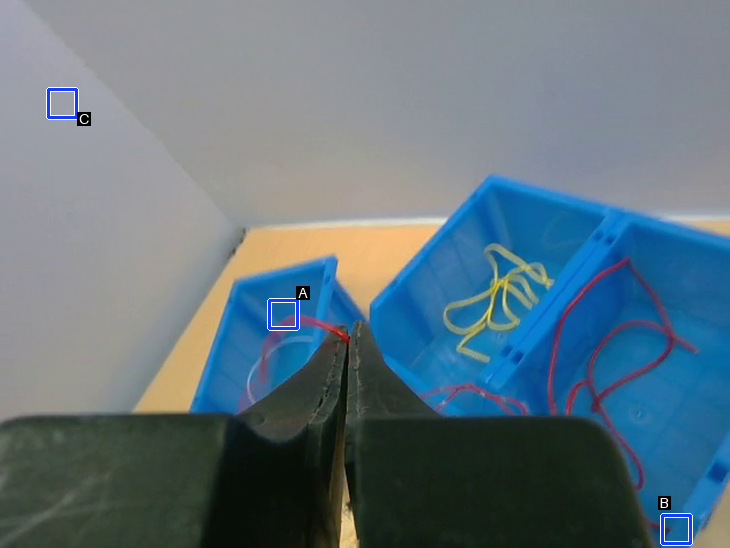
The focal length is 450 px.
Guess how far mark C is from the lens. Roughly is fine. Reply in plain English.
It's roughly 64 cm from the lens.

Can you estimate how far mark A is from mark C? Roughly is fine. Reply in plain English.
approx 44 cm

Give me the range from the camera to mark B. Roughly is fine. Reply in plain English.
26 cm, roughly.

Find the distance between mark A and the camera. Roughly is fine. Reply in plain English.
Estimated at 61 cm.

